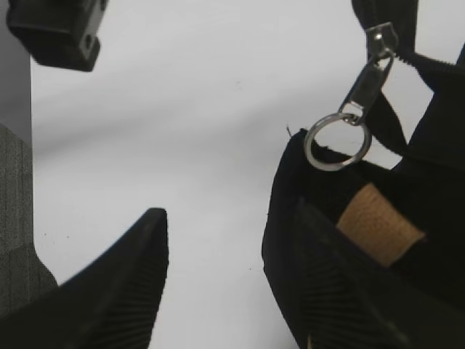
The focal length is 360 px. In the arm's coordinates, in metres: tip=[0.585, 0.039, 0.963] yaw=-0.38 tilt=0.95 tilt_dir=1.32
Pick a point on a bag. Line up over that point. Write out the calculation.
Bag: pixel (352, 251)
Where the gripper would land: (268, 309)
Gap right in the picture ≈ 0.034 m
Gap up in the picture ≈ -0.013 m (measured in the arm's xy plane; from this camera angle, the point appears above the landing spot)
Picture right, in the arm's axes = (cos(yaw), sin(yaw)) = (cos(-0.38), sin(-0.38)) = (0.929, -0.371)
Picture up, in the arm's axes = (-sin(yaw), cos(yaw)) = (0.371, 0.929)
Move = gap right × picture right + gap up × picture up = 0.034 × (0.929, -0.371) + (-0.013) × (0.371, 0.929) = (0.027, -0.025) m
New position = tip + move = (0.585, 0.039) + (0.027, -0.025) = (0.612, 0.014) m
Length of the move = √(0.027² + (-0.025)²) = 0.037 m
Lined up before the move (within 0.02 m)? 0.037 ≥ 0.02, so no
